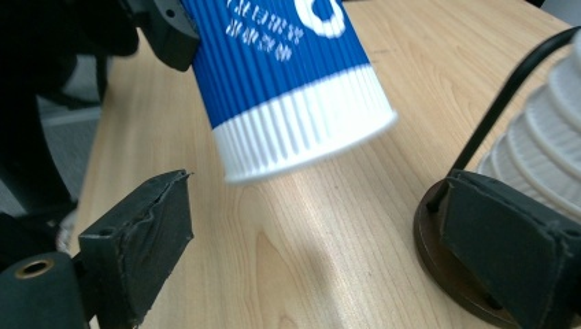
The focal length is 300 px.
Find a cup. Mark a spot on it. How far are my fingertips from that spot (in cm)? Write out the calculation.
Where the fingertips would meet: at (313, 181), depth ≈ 11.2 cm
Cup: at (288, 88), depth ≈ 9.6 cm
Ahead = object depth - fingertip depth = 9.6 - 11.2 = -1.6 cm
Right of the fingertips ≈ -0.9 cm
Down from the fingertips ≈ -3.1 cm
Distance = √(ahead² + right² + down²) = √((-1.6)² + (-0.9)² + (-3.1)²) = 3.6 cm
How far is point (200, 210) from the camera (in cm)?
21.7
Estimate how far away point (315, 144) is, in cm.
9.6
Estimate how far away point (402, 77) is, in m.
0.33
